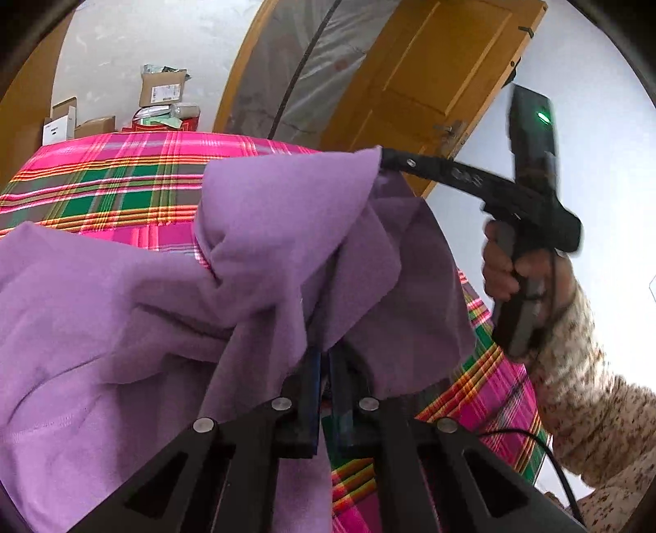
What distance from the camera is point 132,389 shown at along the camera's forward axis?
0.11 m

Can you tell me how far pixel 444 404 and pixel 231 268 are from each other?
0.22 m

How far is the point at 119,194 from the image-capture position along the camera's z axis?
0.20m

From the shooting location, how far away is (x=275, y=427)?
6.8 cm

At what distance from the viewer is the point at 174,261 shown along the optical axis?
0.504ft

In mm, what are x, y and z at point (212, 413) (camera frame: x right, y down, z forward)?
(-58, 64, 108)

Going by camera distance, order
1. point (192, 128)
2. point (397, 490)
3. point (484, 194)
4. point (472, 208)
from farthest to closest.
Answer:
point (472, 208) > point (192, 128) > point (484, 194) > point (397, 490)

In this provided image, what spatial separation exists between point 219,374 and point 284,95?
5.652ft

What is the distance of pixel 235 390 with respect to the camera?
11.9 centimetres

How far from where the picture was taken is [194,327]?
0.14 m

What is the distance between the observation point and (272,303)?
5.48 inches

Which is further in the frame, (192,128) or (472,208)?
(472,208)

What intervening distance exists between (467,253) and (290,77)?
1468mm

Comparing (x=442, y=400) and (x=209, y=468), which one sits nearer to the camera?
(x=209, y=468)

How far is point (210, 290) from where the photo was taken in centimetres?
14.3

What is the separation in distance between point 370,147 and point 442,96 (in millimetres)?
527

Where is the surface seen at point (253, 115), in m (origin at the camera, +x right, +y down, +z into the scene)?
(-0.457, -1.100, 1.288)
